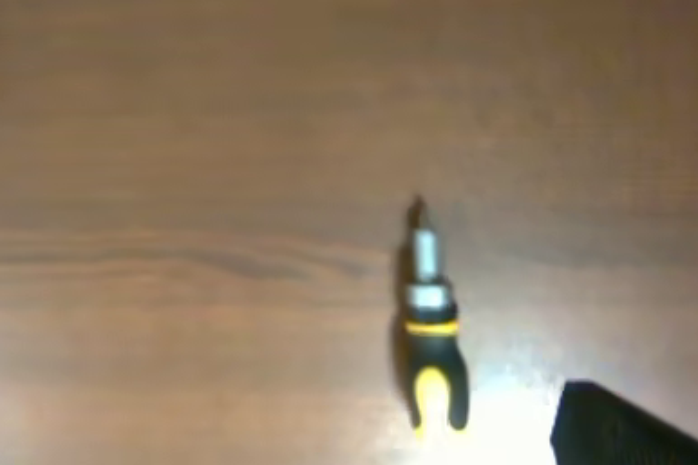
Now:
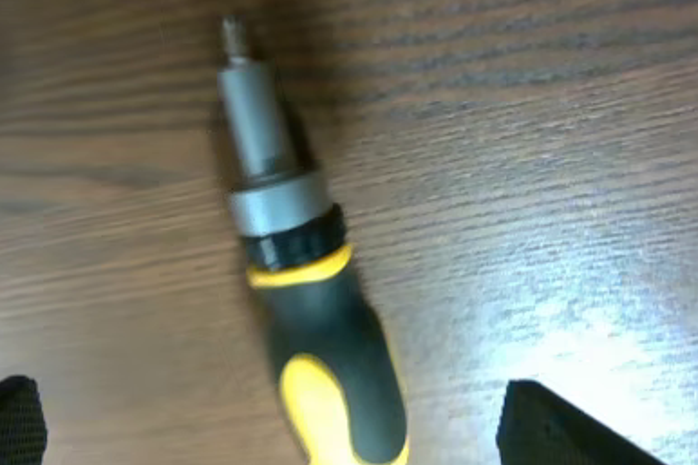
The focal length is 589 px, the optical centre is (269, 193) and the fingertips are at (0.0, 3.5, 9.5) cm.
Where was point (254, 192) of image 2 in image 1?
[421, 287]
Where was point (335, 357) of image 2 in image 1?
[447, 369]
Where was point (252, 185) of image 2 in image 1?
[419, 284]
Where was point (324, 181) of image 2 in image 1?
[453, 290]
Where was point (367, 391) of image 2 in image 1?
[458, 390]
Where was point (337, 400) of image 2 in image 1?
[445, 392]
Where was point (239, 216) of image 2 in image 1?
[407, 295]
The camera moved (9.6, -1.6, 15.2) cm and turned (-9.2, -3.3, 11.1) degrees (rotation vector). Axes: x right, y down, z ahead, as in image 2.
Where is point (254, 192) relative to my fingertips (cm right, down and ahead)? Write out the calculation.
Match in image 1: (421, 287)
Lens distortion: small
With the camera's turn undone = (421, 287) rotated by (9.2, 3.3, -11.1) degrees = (462, 159)
Disparity in x = 462 − 254 = 208 px
Pixels from centre = 462 − 269 = 193 px
Depth = (focal length × move right − pixels from centre × move ahead) / disparity = (589 × 9.6 − 193 × 15.2) / 208 = (5654.4 − 2933.6) / 208 = 2720.8 / 208 = 13.1 cm
Right of the camera = (x − centre x) × depth / focal length = (254 − 269) × 13.1 / 589 = -0.3 cm
Down from the camera = (y − centre y) × depth / focal length = (192 − 193) × 13.1 / 589 = 0.0 cm
Offset = (right, down, depth) − fingertips = (-0.3, 0.0, 13.1) − (0.0, 3.5, 9.5) = (-0.3, -3.5, 3.6) cm
Between the fingers? no
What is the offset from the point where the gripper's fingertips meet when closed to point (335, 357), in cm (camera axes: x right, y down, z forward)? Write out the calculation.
Match in image 1: (447, 369)
Lens distortion: small
With the camera's turn undone = (447, 369) rotated by (9.2, 3.3, -11.1) degrees = (500, 233)
Disparity in x = 500 − 335 = 165 px
Pixels from centre = 500 − 269 = 231 px
Depth = (focal length × move right − pixels from centre × move ahead) / disparity = (589 × 9.6 − 231 × 15.2) / 165 = (5654.4 − 3511.2) / 165 = 2143.2 / 165 = 13.0 cm
Right of the camera = (x − centre x) × depth / focal length = (335 − 269) × 13.0 / 589 = 1.5 cm
Down from the camera = (y − centre y) × depth / focal length = (357 − 193) × 13.0 / 589 = 3.6 cm
Offset = (right, down, depth) − fingertips = (1.5, 3.6, 13.0) − (0.0, 3.5, 9.5) = (1.5, 0.1, 3.5) cm
Between the fingers? no
